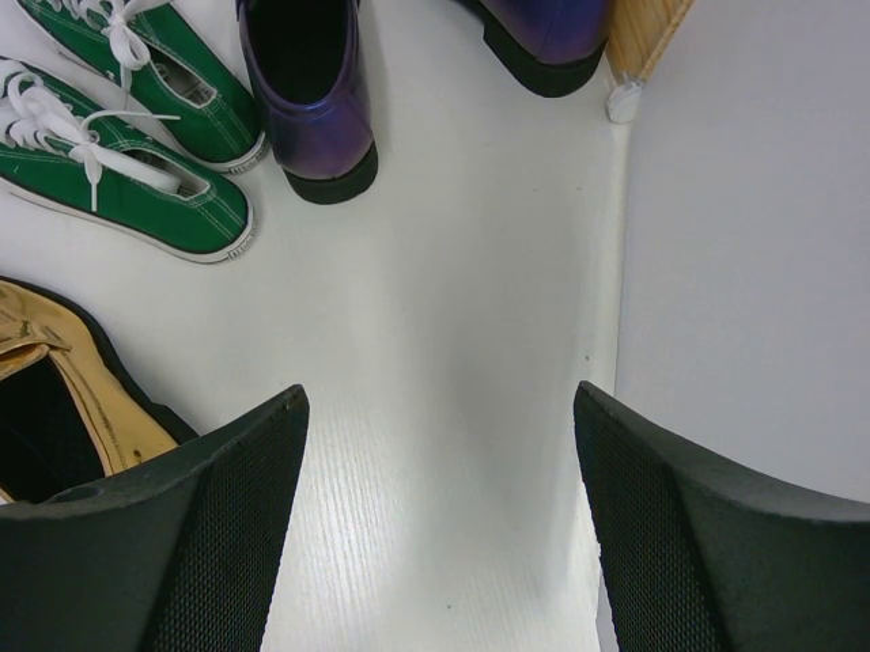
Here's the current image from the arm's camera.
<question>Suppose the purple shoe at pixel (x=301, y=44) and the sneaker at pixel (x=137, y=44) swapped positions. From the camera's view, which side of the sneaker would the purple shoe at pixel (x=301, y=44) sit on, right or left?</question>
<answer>left</answer>
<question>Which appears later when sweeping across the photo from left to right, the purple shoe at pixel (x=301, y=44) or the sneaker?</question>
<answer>the purple shoe</answer>
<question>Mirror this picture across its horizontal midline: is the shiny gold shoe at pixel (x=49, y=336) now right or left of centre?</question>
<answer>left</answer>
